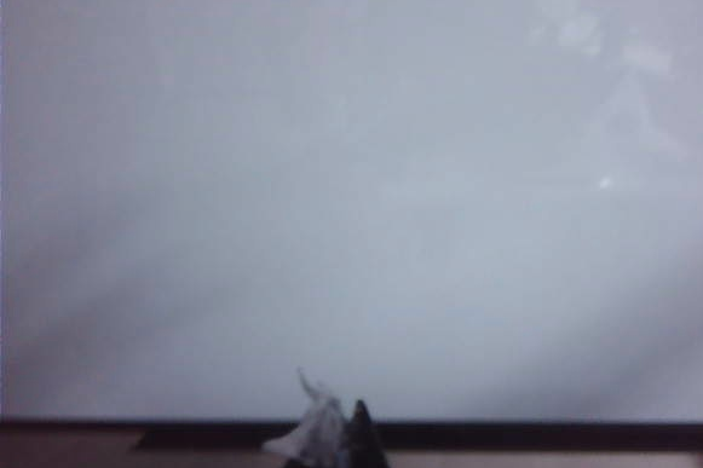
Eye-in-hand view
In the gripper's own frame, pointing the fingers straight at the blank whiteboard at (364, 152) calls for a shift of 0.9 inches left and 4.3 inches down.
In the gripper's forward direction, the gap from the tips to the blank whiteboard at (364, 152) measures 14.3 inches.
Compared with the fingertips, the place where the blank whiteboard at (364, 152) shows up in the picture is higher.
